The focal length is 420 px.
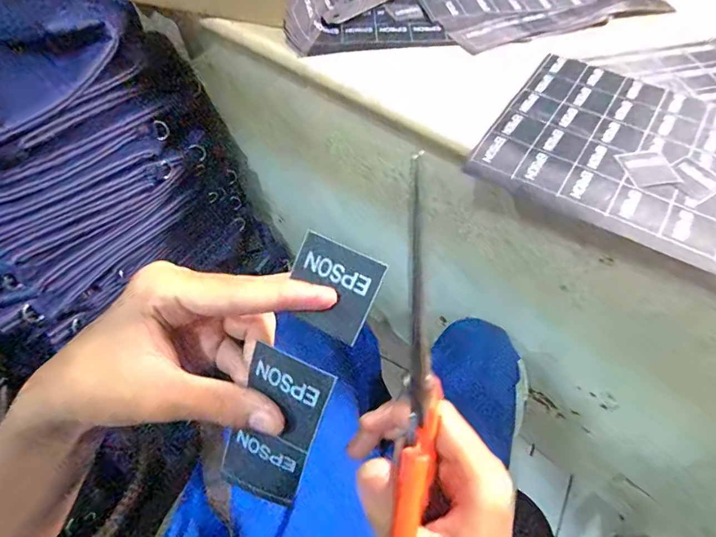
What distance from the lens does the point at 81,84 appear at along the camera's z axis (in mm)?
497

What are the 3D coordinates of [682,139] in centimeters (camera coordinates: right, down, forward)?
(29.8, -11.9, 38.7)

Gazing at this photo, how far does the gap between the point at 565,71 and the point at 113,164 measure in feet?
1.837

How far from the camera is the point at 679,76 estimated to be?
439 mm

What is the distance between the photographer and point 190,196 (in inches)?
26.11

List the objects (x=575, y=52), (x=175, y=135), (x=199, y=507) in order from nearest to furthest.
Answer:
(x=199, y=507) < (x=575, y=52) < (x=175, y=135)

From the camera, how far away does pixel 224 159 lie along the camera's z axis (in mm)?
681

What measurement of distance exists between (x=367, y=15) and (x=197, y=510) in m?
0.571

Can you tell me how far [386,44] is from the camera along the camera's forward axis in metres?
0.483

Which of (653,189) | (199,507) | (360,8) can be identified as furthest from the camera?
(360,8)

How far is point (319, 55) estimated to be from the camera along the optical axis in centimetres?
46.8

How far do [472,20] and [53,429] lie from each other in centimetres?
55.7

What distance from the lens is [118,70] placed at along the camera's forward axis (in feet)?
1.862

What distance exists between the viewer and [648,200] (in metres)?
0.346

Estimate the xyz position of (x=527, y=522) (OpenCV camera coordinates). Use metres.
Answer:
(0.189, 0.284, 0.469)

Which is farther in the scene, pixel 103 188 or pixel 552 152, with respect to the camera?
pixel 103 188

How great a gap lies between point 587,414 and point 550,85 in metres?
0.473

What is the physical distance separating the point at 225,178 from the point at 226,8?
0.810ft

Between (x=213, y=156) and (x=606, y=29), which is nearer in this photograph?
(x=606, y=29)

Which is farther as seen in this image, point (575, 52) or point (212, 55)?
point (212, 55)

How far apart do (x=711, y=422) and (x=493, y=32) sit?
52.7 cm

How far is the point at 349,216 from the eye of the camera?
80.1 centimetres

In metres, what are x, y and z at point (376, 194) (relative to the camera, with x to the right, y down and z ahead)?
(0.035, -0.138, 0.784)
